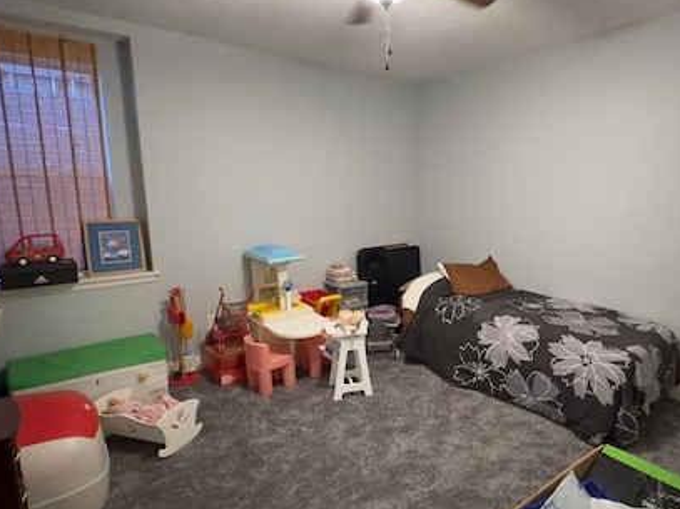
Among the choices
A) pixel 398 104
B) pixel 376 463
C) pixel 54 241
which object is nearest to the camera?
pixel 376 463

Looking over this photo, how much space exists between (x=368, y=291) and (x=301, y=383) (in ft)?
3.93

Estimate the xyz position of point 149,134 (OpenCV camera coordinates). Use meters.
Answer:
(-1.19, -0.77, 3.05)

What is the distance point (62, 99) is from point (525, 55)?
10.2 ft

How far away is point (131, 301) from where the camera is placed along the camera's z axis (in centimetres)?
311

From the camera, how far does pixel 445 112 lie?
390 cm

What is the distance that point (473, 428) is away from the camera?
2.33m

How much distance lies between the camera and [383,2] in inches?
62.9

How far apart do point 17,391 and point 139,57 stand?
6.64 ft

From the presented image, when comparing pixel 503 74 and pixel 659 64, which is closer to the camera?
pixel 659 64

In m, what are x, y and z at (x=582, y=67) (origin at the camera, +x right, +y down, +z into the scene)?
(1.68, -1.29, 2.80)

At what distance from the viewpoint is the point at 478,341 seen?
2717 mm

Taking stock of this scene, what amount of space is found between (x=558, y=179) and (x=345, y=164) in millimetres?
1766

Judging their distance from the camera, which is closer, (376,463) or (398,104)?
(376,463)

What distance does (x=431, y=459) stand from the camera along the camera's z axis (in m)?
2.10

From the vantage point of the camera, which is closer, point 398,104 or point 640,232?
point 640,232

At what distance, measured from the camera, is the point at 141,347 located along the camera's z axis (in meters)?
2.85

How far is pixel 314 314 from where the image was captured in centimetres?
313

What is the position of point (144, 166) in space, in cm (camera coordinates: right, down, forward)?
(-123, -57, 306)

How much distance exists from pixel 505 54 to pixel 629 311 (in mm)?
2105

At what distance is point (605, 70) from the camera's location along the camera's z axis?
267cm

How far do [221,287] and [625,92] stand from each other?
3.11 metres

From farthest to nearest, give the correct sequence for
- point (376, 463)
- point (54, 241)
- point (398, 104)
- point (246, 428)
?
point (398, 104)
point (54, 241)
point (246, 428)
point (376, 463)
